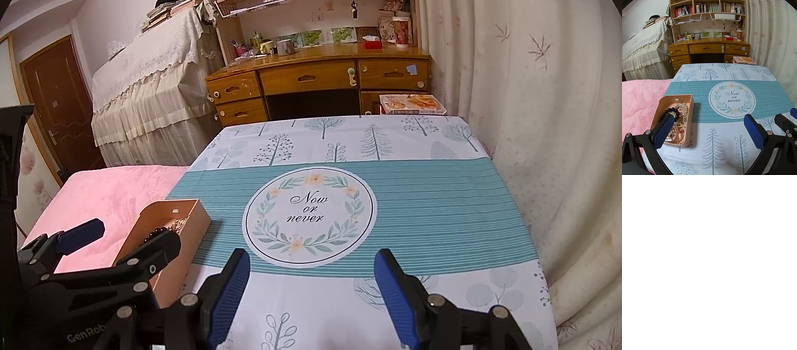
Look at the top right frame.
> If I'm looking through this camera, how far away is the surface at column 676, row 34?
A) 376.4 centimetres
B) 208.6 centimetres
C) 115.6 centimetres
C) 115.6 centimetres
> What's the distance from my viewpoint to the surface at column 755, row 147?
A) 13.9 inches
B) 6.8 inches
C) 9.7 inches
B) 6.8 inches
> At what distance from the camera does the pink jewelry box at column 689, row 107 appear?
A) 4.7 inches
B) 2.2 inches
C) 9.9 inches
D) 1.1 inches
C) 9.9 inches
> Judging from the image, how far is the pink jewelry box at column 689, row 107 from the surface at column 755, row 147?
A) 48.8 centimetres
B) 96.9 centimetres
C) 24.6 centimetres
C) 24.6 centimetres
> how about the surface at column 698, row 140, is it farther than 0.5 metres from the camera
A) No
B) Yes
A) No
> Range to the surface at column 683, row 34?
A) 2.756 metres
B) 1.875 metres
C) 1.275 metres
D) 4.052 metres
C) 1.275 metres
